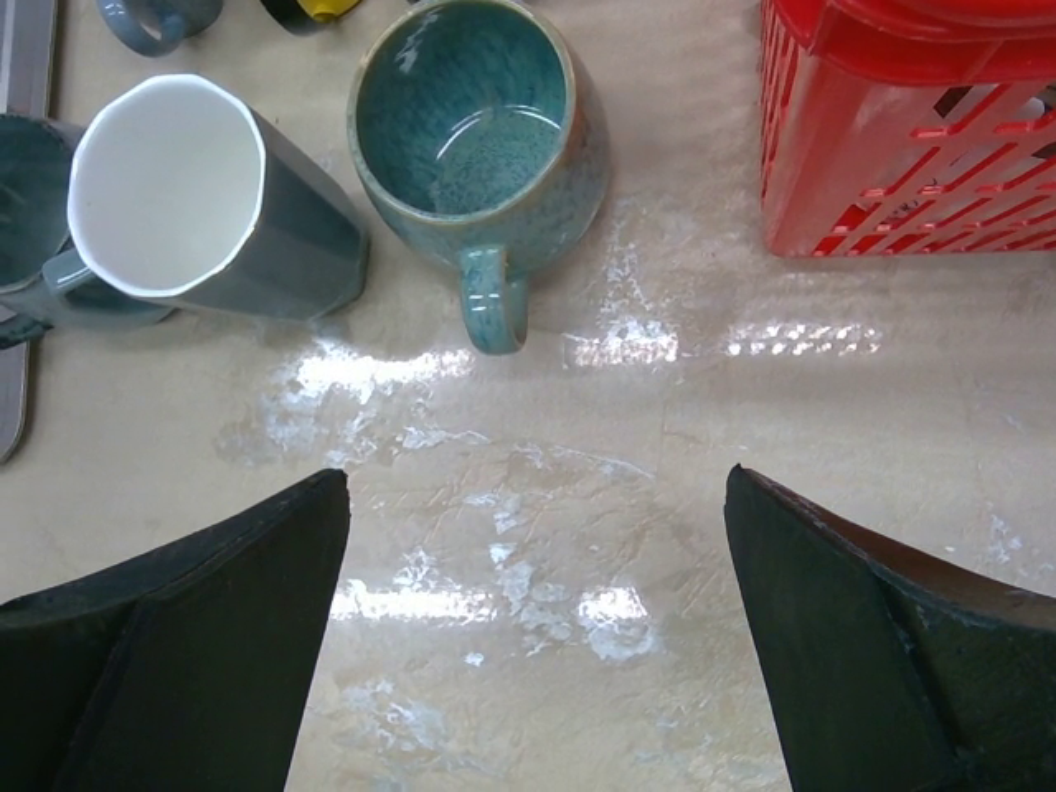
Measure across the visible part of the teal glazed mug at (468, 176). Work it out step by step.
Physical span ≈ 9.5 cm
Endpoints: (394, 230), (592, 87)
Span in the image = sqrt((592 - 394)^2 + (230 - 87)^2) = 244 px
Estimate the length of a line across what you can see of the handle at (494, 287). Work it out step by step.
Physical span ≈ 4.2 cm
Endpoints: (494, 246), (494, 353)
Span in the image = 353 - 246 = 107 px
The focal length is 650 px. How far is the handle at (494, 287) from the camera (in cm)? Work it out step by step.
Distance from the camera = focal length * physical span / span in the image = 650 * 4.2 / 107 = 25.5 cm
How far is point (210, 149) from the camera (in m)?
0.256
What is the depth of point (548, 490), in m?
0.317
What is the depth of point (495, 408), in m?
0.324
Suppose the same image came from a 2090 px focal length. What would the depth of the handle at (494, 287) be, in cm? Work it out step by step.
Distance from the camera = focal length * physical span / span in the image = 2090 * 4.2 / 107 = 82.0 cm
